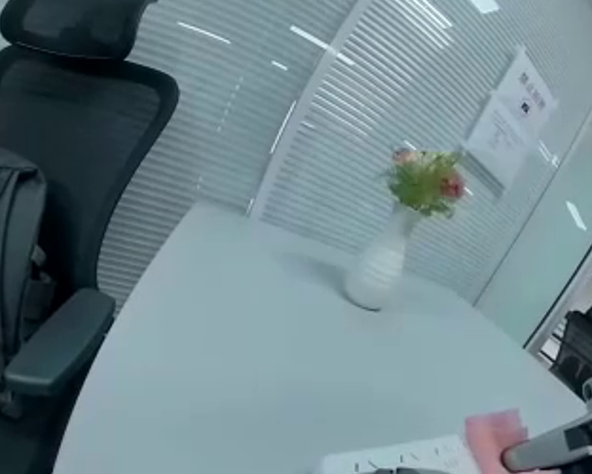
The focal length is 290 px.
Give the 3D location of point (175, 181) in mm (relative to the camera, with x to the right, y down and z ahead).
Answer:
(-328, -158, 838)

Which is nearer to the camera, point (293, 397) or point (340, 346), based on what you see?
point (293, 397)

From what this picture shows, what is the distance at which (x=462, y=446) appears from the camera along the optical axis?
0.185 meters

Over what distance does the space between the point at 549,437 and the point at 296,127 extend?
34.37 inches

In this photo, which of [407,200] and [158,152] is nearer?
[407,200]

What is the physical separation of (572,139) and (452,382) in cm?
149.4

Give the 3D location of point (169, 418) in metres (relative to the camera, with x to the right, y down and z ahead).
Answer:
(-0.102, 0.122, 0.188)

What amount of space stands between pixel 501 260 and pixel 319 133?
1066mm

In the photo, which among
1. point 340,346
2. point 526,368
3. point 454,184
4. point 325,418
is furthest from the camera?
point 526,368

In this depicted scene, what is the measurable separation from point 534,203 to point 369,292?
3.956 feet

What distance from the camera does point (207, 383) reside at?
234 millimetres

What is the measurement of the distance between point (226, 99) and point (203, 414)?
2.592 ft

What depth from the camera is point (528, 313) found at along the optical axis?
4.664 feet

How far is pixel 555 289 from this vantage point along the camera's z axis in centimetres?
144.6

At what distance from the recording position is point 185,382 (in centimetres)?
22.8

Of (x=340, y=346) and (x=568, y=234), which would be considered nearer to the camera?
(x=340, y=346)

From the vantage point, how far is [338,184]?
36.44 inches

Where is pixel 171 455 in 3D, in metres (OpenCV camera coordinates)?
(-0.094, 0.133, 0.159)

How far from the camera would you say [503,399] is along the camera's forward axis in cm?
33.8

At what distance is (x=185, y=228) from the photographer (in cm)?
59.3

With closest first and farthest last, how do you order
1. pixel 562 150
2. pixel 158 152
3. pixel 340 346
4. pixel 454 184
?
pixel 340 346 → pixel 454 184 → pixel 158 152 → pixel 562 150

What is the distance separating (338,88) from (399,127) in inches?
8.99

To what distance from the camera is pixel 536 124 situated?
0.968 meters
